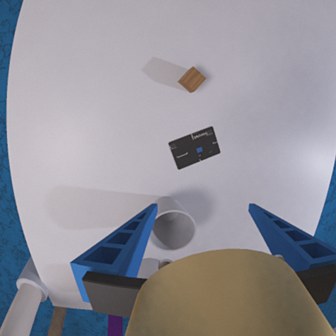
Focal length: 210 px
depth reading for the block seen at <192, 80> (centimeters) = 30.3
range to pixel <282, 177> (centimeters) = 41.0
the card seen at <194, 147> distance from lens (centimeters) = 36.4
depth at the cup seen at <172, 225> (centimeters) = 37.8
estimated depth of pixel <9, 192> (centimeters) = 100.7
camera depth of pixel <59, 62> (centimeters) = 29.1
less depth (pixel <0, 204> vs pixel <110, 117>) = pixel <110, 117>
